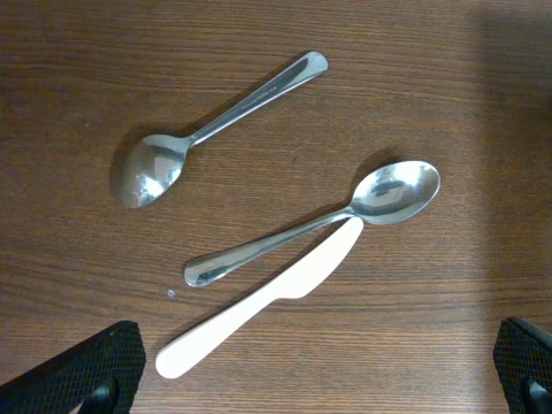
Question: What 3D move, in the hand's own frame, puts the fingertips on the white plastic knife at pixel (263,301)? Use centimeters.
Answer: 4.1 centimeters left, 10.6 centimeters down, 14.0 centimeters forward

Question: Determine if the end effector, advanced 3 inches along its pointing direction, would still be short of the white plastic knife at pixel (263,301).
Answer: Yep

